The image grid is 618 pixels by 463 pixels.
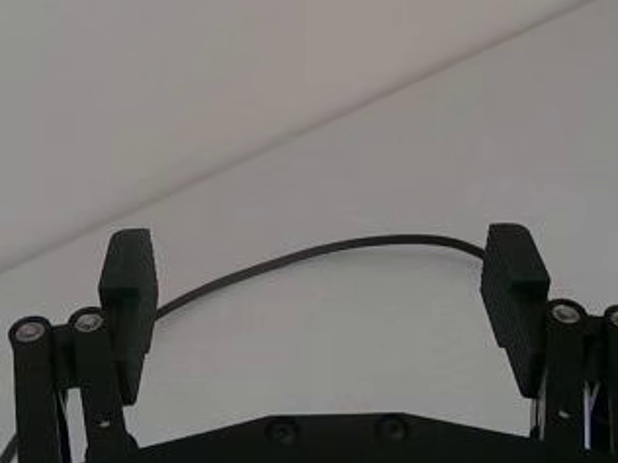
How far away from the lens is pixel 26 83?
0.401 m

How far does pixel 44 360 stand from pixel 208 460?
48 mm

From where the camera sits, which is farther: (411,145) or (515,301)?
(411,145)

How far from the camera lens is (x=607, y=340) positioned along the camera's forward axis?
143 mm

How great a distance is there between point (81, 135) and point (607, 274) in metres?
0.286

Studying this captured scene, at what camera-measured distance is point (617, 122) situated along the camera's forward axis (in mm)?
463

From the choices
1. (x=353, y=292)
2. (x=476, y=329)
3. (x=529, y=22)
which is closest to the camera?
(x=476, y=329)

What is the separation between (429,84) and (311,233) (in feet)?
0.606

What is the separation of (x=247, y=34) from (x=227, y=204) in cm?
10.5

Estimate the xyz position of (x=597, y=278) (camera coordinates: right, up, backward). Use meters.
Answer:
(0.132, -0.021, -0.356)

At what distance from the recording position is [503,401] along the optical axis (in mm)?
314

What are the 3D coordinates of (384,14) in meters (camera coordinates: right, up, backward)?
(0.051, 0.149, -0.519)

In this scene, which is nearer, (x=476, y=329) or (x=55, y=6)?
(x=476, y=329)

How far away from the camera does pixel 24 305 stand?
1.409ft

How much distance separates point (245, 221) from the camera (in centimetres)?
45.9

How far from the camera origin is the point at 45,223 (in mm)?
441

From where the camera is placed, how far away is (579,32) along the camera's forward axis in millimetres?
580

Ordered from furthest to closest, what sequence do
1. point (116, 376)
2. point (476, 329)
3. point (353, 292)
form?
point (353, 292)
point (476, 329)
point (116, 376)

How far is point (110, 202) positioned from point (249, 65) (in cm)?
11.9

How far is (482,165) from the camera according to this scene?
0.460 m

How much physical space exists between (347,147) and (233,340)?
0.181 metres

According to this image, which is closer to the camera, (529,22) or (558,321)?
(558,321)

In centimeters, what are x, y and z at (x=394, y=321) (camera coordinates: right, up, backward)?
(4.0, -4.2, -36.8)
